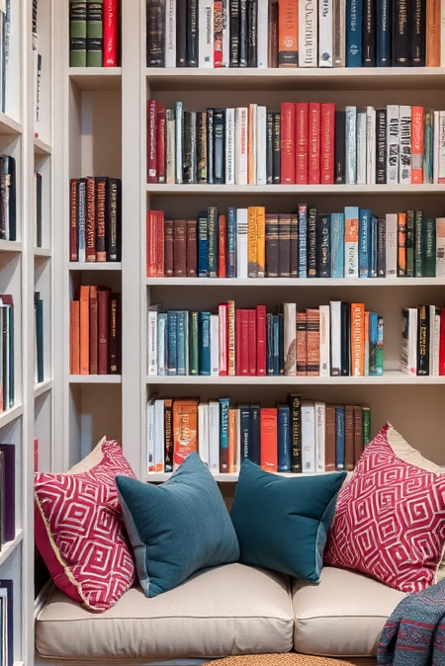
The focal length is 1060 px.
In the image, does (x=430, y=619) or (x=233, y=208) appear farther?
(x=233, y=208)

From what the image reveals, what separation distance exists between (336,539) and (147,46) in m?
1.62

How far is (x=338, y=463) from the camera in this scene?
3411 millimetres

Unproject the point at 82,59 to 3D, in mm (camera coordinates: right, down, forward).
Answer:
(-430, -845, 3276)

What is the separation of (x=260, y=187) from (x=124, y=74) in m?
0.54

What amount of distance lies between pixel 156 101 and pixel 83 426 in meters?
1.10

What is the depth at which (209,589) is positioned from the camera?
306cm

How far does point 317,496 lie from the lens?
3079 mm

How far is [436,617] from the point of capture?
112 inches

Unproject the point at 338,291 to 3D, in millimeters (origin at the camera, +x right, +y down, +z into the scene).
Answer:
(394, -139, 3561)

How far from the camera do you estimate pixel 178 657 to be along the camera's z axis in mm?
2965

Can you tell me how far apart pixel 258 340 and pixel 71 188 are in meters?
0.75

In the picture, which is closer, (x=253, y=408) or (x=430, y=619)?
(x=430, y=619)

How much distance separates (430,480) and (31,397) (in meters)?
1.19

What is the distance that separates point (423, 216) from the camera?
3.36 metres

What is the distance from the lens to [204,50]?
327 cm

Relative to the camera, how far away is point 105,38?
3.27 m

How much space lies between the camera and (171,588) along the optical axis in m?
3.06

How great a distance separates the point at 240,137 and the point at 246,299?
56 centimetres

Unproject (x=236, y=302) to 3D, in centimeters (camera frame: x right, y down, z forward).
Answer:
(5, -10, 357)
